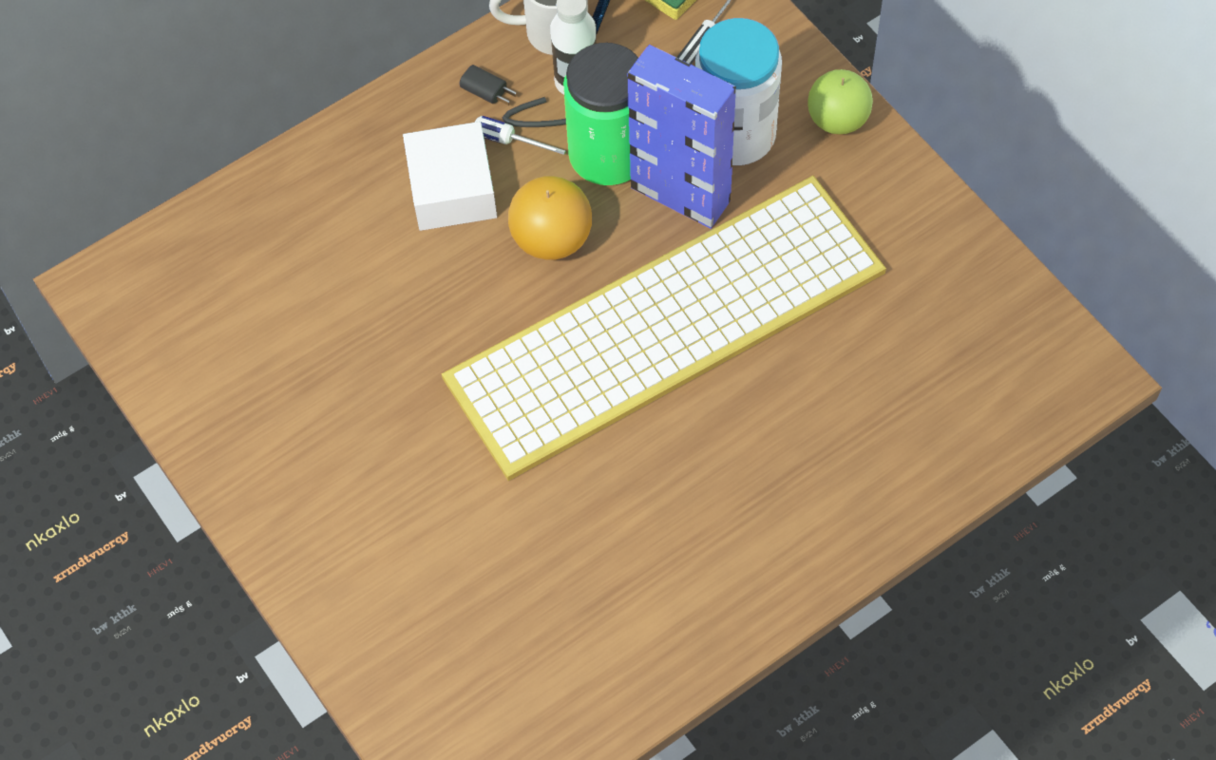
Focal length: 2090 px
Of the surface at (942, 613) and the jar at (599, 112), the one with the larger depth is the surface at (942, 613).
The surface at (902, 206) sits 7 feet from the camera.
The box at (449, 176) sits 7 feet from the camera.
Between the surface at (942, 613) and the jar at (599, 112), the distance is 3 feet.
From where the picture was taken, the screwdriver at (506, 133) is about 7 feet away.
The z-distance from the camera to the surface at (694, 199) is 7 feet.
